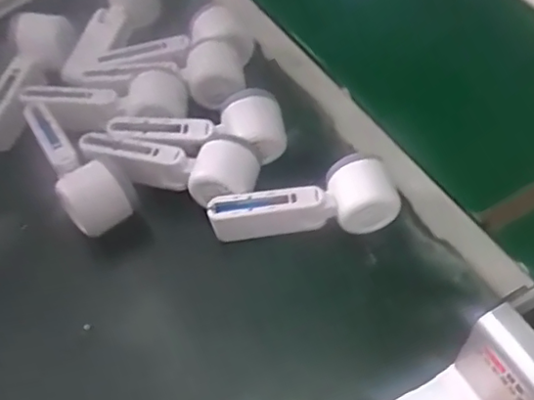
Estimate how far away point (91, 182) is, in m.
0.56
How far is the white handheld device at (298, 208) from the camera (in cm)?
55.5
